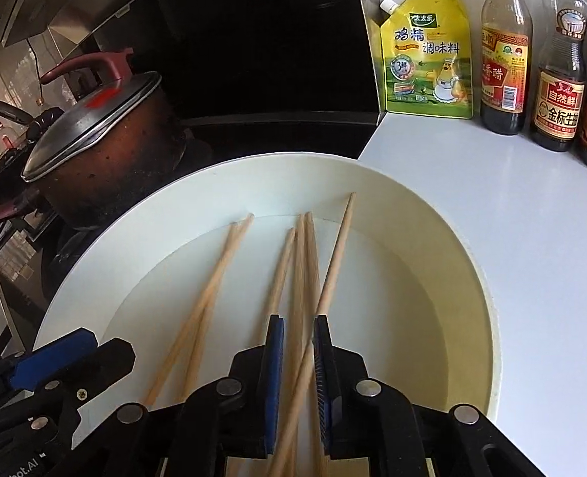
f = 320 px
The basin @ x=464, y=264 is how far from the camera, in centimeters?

13.5 cm

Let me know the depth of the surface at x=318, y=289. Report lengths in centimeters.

20.7 cm

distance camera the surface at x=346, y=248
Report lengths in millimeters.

228 mm

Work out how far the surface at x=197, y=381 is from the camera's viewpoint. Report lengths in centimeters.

18.3 cm

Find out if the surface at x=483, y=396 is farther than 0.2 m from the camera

no

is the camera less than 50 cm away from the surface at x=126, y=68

yes

